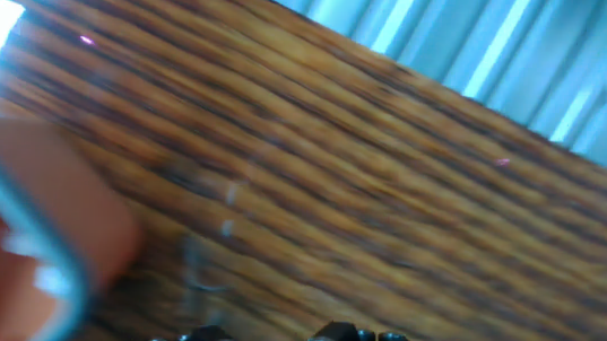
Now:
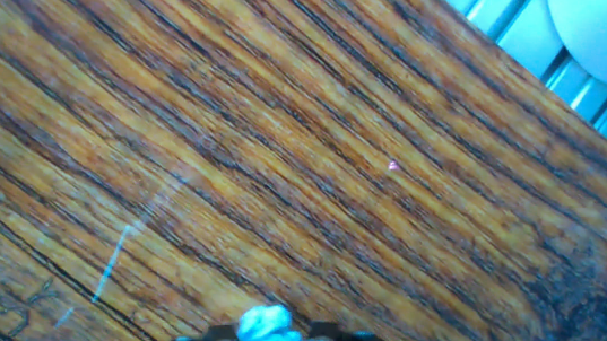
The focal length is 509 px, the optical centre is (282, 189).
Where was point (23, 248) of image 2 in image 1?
[286, 330]
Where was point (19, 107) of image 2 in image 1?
[274, 249]
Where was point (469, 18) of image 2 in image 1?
[555, 140]
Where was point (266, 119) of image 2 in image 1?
[422, 230]
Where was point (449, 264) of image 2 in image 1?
[561, 306]
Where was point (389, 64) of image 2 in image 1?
[501, 181]
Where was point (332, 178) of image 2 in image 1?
[472, 261]
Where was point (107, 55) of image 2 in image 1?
[320, 209]
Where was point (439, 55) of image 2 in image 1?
[536, 169]
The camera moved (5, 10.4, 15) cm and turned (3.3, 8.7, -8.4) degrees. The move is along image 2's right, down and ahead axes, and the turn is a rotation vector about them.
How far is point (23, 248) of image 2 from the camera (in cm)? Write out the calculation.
Match in image 1: (286, 330)
Lens distortion: small
Without the rotation = (286, 330) rotated by (-3.3, -8.7, 8.4) degrees = (184, 358)
Shift in x = 184 - 23 = 161 px
Pixels from centre = 184 - 282 = -98 px
Depth = (focal length × move right - pixels from centre × move ahead) / shift = (509 × 5 - (-98) × 15) / 161 = (2545 - (-1470)) / 161 = 4015 / 161 = 24.9 cm
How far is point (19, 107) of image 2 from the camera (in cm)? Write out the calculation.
Match in image 1: (274, 249)
Lens distortion: small
Without the rotation = (274, 249) rotated by (-3.3, -8.7, 8.4) degrees = (185, 272)
Shift in x = 185 - 19 = 166 px
Pixels from centre = 185 - 282 = -97 px
Depth = (focal length × move right - pixels from centre × move ahead) / shift = (509 × 5 - (-97) × 15) / 166 = (2545 - (-1455)) / 166 = 4000 / 166 = 24.1 cm
